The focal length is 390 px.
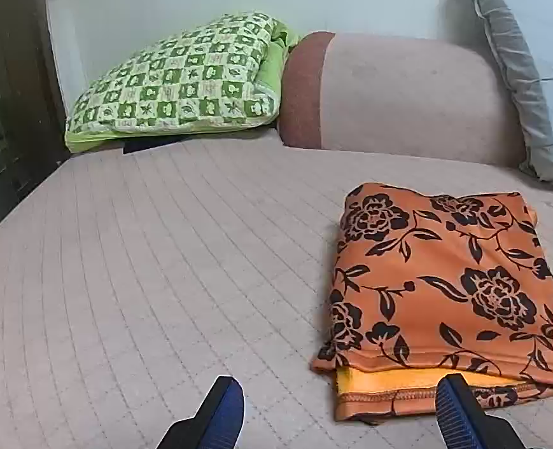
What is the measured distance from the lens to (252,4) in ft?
2.654

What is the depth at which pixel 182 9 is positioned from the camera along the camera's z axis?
0.818 meters

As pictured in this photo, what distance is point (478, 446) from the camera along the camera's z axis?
0.230 feet

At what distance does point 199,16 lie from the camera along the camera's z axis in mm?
825

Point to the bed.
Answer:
(111,290)

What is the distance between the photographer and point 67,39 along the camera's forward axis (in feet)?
2.773

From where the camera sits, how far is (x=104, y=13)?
818 millimetres

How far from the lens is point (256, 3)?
2.647ft

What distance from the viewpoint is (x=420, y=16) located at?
79.1cm
